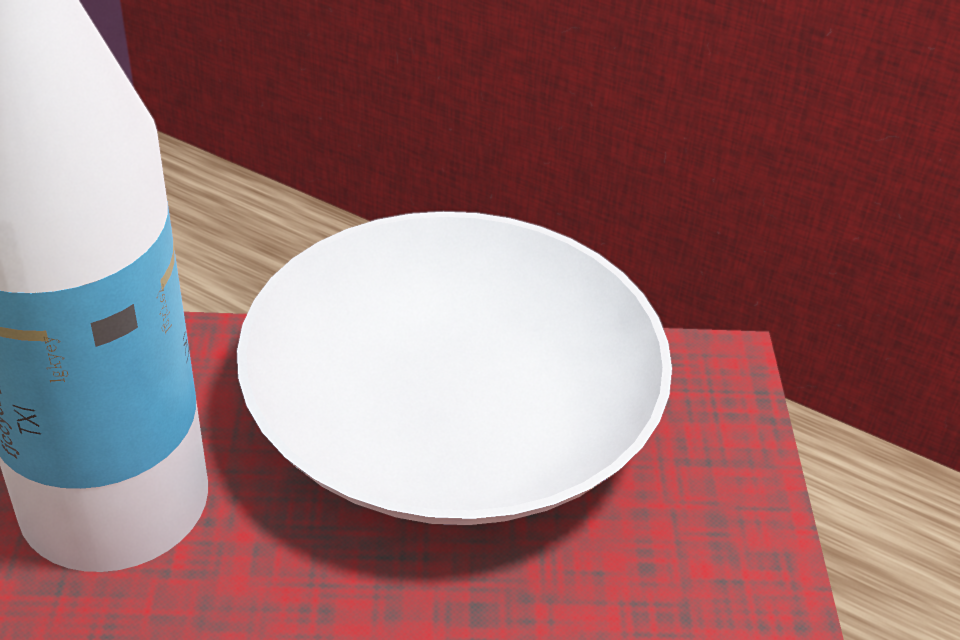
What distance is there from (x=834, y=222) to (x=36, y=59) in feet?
2.081

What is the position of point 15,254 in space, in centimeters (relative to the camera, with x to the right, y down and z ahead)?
(-11.1, -1.6, 30.7)

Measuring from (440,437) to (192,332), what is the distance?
105 mm

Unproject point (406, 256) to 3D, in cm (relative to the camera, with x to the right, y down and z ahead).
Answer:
(-2.7, -2.3, 47.5)

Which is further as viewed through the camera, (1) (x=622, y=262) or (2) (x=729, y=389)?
(1) (x=622, y=262)

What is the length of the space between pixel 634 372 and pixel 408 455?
0.082m

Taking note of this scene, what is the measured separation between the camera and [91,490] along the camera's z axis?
36.8cm

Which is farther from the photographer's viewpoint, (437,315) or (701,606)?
(437,315)

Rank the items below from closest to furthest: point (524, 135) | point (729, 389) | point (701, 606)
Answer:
1. point (701, 606)
2. point (729, 389)
3. point (524, 135)

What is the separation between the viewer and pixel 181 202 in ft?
1.732

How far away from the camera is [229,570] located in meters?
0.396

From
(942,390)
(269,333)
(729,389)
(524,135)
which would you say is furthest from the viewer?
(524,135)

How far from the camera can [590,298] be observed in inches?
18.22

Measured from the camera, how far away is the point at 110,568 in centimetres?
39.3

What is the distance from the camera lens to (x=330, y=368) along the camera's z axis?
1.480ft

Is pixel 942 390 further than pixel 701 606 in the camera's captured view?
Yes

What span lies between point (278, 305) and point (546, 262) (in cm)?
10.0

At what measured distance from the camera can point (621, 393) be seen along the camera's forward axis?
437 millimetres

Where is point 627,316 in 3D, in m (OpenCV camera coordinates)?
(0.052, -0.001, 0.450)

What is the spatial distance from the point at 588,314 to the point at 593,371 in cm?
2.3

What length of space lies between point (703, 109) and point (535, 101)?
12.7 centimetres

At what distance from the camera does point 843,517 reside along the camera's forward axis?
42.5 cm

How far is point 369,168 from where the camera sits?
40.50 inches
